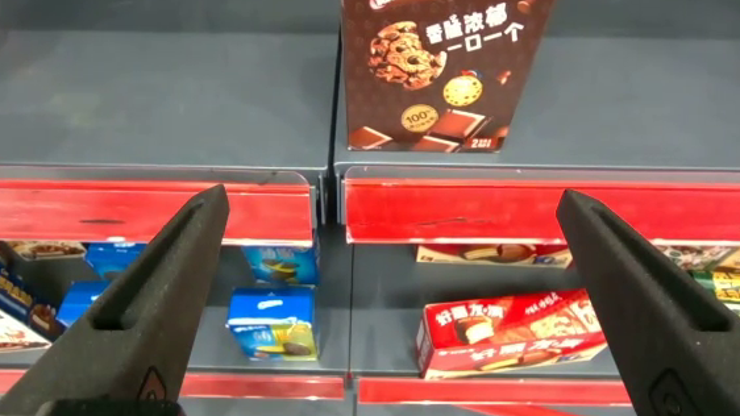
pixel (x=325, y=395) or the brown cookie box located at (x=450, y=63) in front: brown cookie box located at (x=450, y=63)
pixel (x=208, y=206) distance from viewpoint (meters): 0.108
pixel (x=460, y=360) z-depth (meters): 0.508
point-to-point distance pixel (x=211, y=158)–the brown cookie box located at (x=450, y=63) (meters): 0.152
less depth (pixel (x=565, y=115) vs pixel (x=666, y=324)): pixel (x=666, y=324)
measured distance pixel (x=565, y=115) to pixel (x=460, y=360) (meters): 0.334
